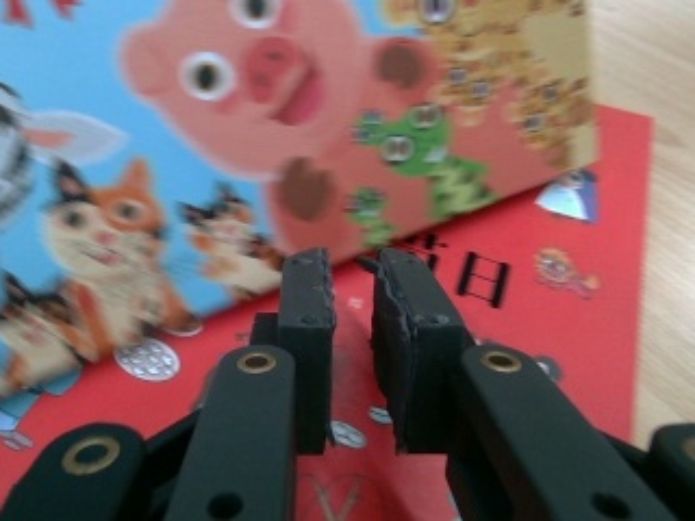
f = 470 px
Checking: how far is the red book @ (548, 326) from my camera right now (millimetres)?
That's 123 mm.

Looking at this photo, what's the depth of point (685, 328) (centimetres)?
13.9 cm from the camera.

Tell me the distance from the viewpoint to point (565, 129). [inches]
Estimated at 5.7 in.

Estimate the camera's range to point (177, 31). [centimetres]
Approximately 9.7 cm.

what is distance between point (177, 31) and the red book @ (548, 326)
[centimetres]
Looks like 11.2 cm.

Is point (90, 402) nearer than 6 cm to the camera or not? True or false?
false

